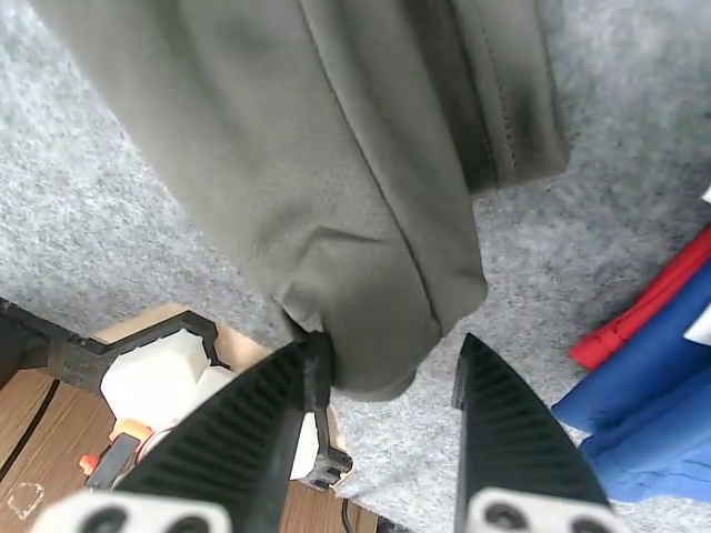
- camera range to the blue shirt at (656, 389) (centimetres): 15.5
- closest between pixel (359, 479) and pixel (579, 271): pixel (579, 271)
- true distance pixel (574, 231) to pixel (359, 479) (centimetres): 18.9
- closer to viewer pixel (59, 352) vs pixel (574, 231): pixel (574, 231)
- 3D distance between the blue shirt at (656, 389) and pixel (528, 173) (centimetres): 7.8
